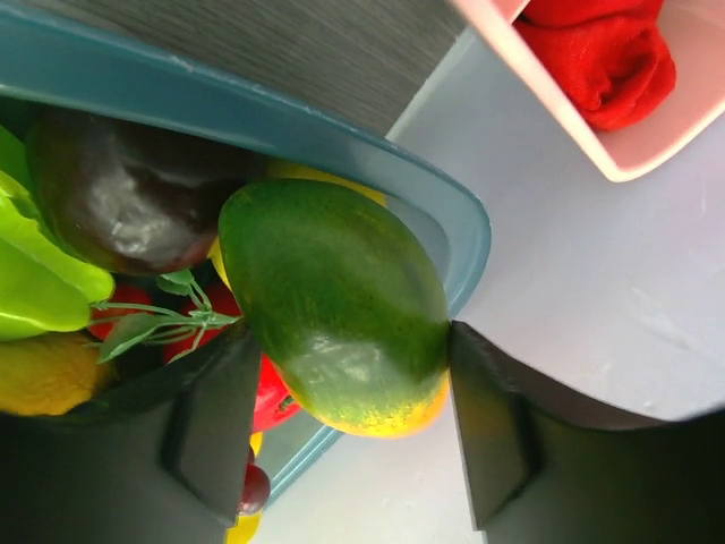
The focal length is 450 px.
Q1. Roughly how far is the dark round fruit at pixel x=125, y=193 from the green mango at pixel x=329, y=306 in the actual scene? Answer in cm.
A1. The distance from the dark round fruit at pixel x=125, y=193 to the green mango at pixel x=329, y=306 is 5.9 cm.

Q2. Pixel x=527, y=265 — depth? Answer in cm.
A2. Seen from the camera, pixel x=527, y=265 lies at a depth of 22.8 cm.

Q3. How far does the camera sit from the dark round fruit at pixel x=125, y=193? Answer in cm.
A3. The distance between the camera and the dark round fruit at pixel x=125, y=193 comes out to 11.1 cm.

Q4. What depth does the camera see pixel x=594, y=115 at? Answer in cm.
A4. The estimated depth of pixel x=594, y=115 from the camera is 13.9 cm.

Q5. i need the depth for the green mango at pixel x=329, y=306
Answer in cm.
A5. From the viewpoint of this photo, the green mango at pixel x=329, y=306 is 10.8 cm away.

Q6. Estimate depth: pixel x=323, y=27. Answer in cm.
A6. From the lens, pixel x=323, y=27 is about 16.0 cm away.

Q7. Could you estimate how far pixel x=148, y=256 is from the camera? Answer in cm.
A7. The distance between the camera and pixel x=148, y=256 comes out to 12.7 cm.

Q8. What's the range from the camera to pixel x=13, y=390? Answer in cm.
A8. Looking through the camera, pixel x=13, y=390 is about 14.0 cm away.

